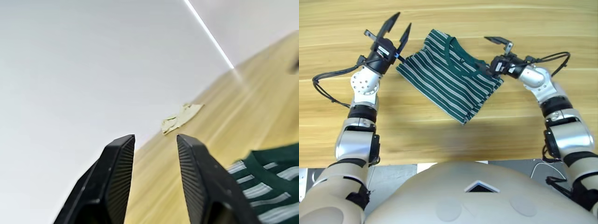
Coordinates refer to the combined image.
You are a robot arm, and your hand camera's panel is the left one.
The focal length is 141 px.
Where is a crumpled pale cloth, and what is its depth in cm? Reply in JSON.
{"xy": [181, 118], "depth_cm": 68.9}
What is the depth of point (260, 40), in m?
0.703
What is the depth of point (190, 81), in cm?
80.2
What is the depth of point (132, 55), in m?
0.696
